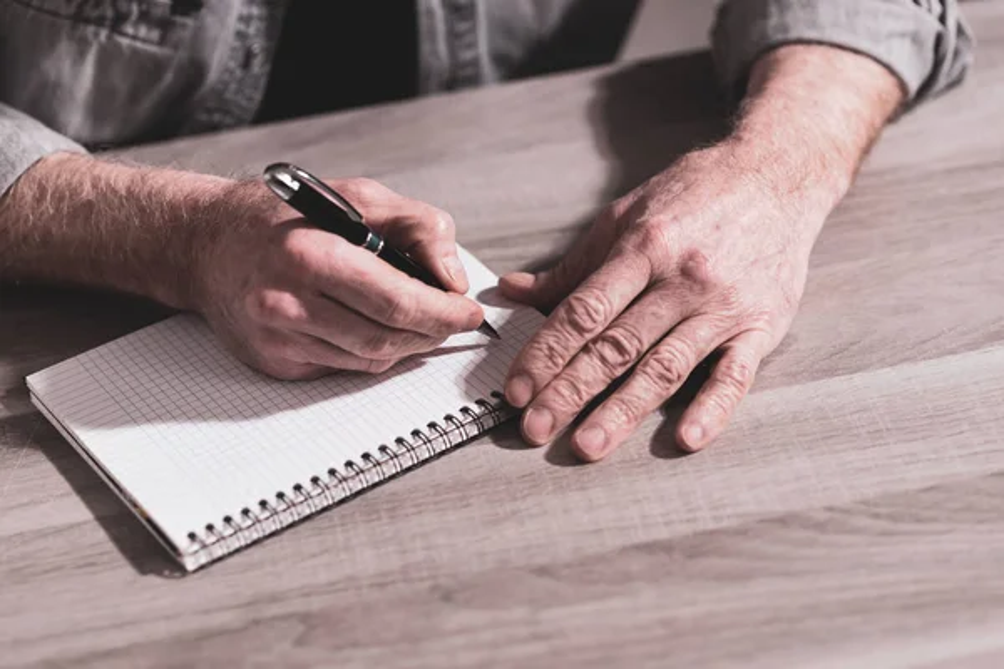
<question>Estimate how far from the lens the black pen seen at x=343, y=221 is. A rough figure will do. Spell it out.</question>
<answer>seven hundred fifteen millimetres</answer>
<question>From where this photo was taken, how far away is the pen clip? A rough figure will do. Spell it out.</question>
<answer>six hundred ninety-nine millimetres</answer>
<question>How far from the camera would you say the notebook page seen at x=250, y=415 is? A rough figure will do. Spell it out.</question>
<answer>seven hundred twenty-one millimetres</answer>
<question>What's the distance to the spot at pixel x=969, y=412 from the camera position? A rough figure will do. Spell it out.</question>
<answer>seven hundred fourteen millimetres</answer>
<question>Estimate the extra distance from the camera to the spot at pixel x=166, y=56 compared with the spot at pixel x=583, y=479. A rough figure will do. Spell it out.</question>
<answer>two hundred four millimetres</answer>
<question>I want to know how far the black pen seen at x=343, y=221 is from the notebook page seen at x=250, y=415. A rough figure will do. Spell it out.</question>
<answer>ninety-four millimetres</answer>
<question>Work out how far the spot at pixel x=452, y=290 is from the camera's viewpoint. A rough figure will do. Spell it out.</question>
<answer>seven hundred thirty-six millimetres</answer>
